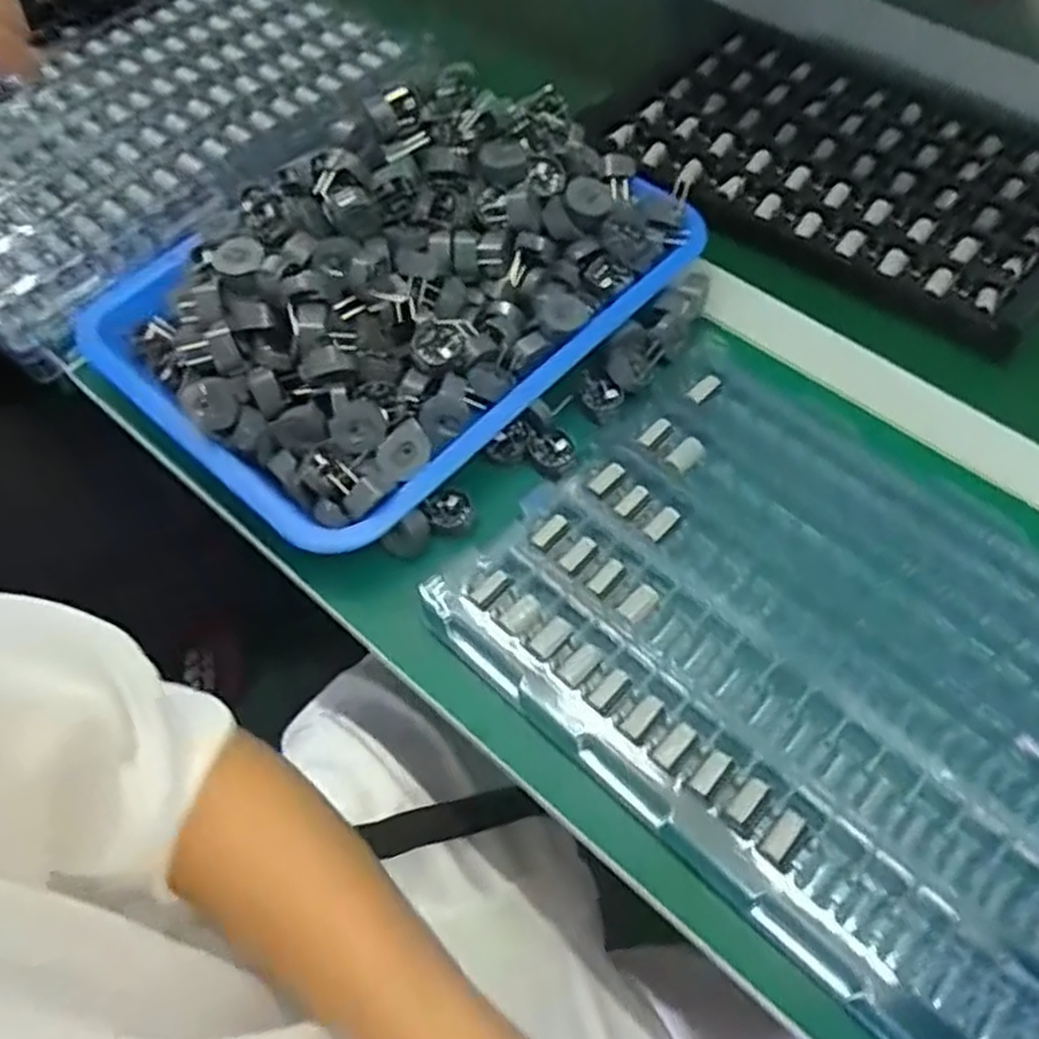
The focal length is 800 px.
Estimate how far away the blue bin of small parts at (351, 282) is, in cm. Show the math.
Endpoints: (192, 456), (576, 119)
True size ~ 30.6 cm
Size in the image = sqrt((576 - 192)**2 + (456 - 119)**2) = 511 px
Depth = focal length * true size / size in the image = 800 * 30.6 / 511 = 47.9 cm
